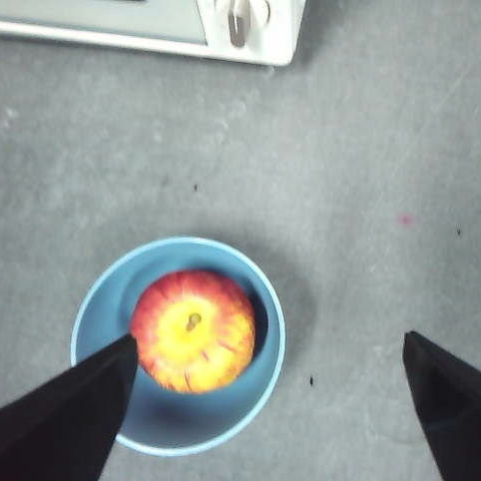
side-to-side offset of the blue bowl near (102, 312) from fingertips
I need it in mm.
101 mm left.
How far into the scene is the blue bowl near (102, 312), counting from the camera, in mm?
271 mm.
how far ahead along the gripper direction is the red-yellow apple near (192, 331)
I need it in mm.
107 mm.
how far left or right do the fingers have to go to be in line with the red-yellow apple near (192, 331)
I need it in mm.
43 mm left.
